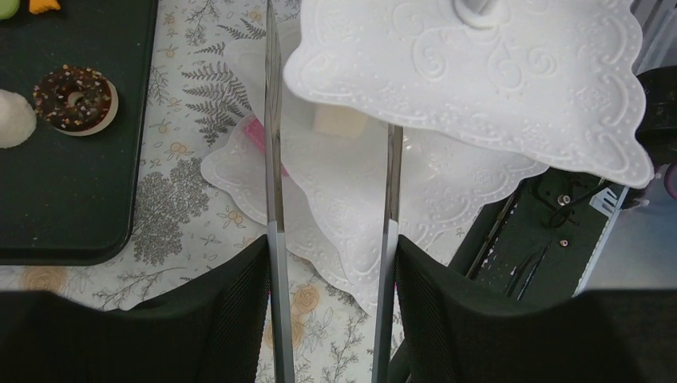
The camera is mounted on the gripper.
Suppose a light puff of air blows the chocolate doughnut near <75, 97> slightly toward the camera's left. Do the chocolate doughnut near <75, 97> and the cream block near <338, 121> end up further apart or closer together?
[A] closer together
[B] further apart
[B]
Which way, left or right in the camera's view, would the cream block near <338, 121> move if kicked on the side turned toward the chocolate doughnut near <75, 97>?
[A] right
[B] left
[A]
